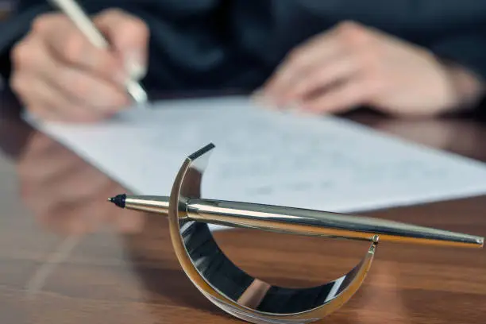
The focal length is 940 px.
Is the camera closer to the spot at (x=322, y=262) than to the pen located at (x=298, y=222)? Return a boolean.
False
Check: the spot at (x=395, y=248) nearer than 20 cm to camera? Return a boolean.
False
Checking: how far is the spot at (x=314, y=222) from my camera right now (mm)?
The spot at (x=314, y=222) lies at roughly 349 mm from the camera.
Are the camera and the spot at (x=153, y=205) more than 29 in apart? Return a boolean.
False
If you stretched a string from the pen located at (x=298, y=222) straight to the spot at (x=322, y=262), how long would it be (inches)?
The distance separating the pen located at (x=298, y=222) and the spot at (x=322, y=262) is roughly 2.4 in.
